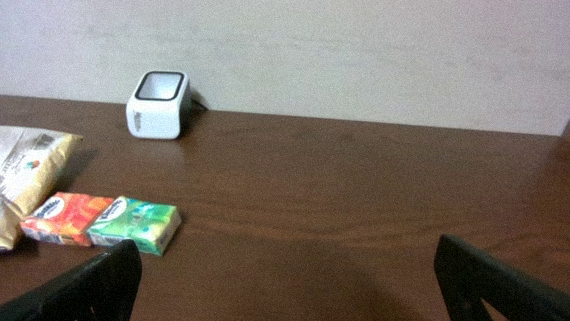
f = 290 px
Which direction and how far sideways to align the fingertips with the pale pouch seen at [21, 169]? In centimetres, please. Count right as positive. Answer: -30.3
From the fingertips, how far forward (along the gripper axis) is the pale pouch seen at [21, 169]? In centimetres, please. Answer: 22.2
